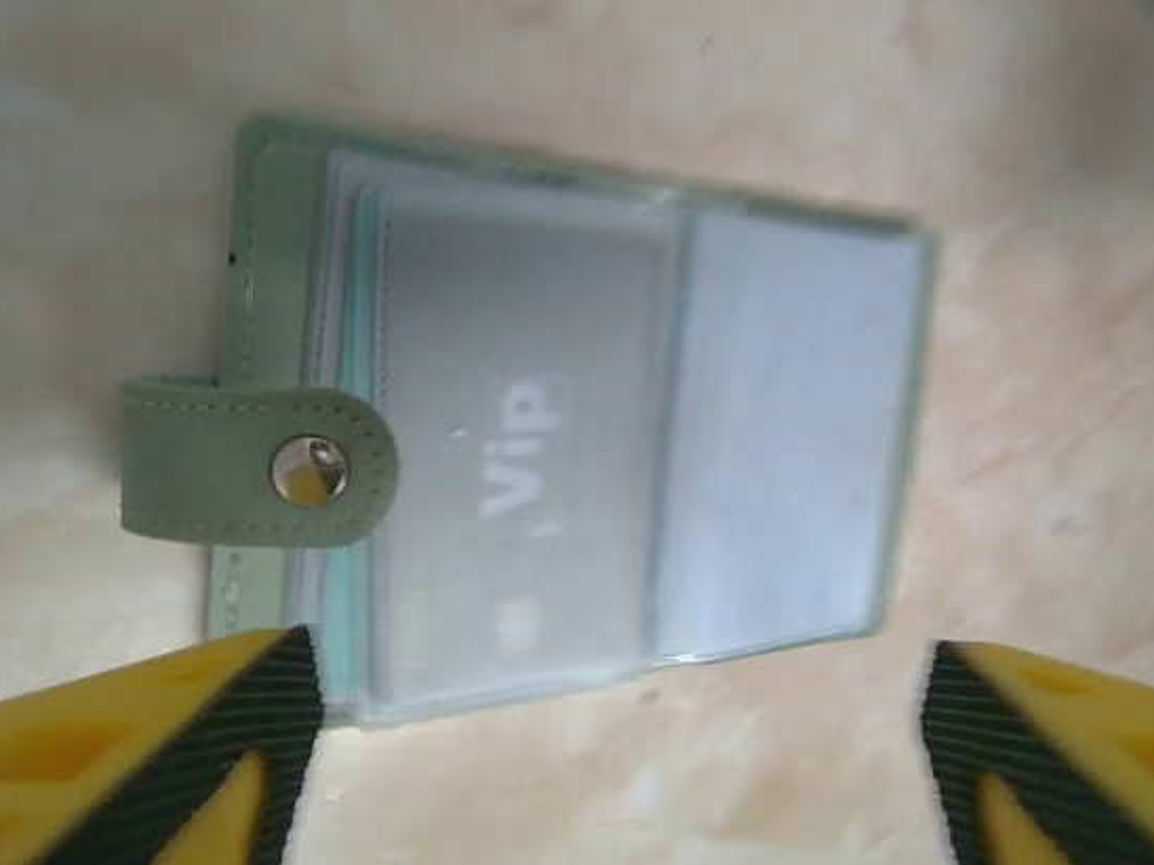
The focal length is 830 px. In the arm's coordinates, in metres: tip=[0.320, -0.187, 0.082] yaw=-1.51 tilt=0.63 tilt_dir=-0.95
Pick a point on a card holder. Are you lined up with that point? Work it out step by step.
Card holder: pixel (632, 390)
Where the gripper would land if lowered straight down: (427, 518)
Error right in the image: about 0.044 m
Error up in the image: about 0.020 m
Image right, in the arm's axes = (cos(yaw), sin(yaw)) = (cos(-1.51), sin(-1.51)) = (0.061, -0.998)
Image up, in the arm's axes = (-sin(yaw), cos(yaw)) = (0.998, 0.061)
Move = error right * image right + error up * image up = 0.044 * (0.061, -0.998) + 0.020 * (0.998, 0.061) = (0.023, -0.043) m
Goal = tip + move = (0.320, -0.187) + (0.023, -0.043) = (0.343, -0.230) m
Length of the move = sqrt(0.023^2 + (-0.043)^2) = 0.049 m
Lined up (within 0.02 m)? 0.049 >= 0.02, so no
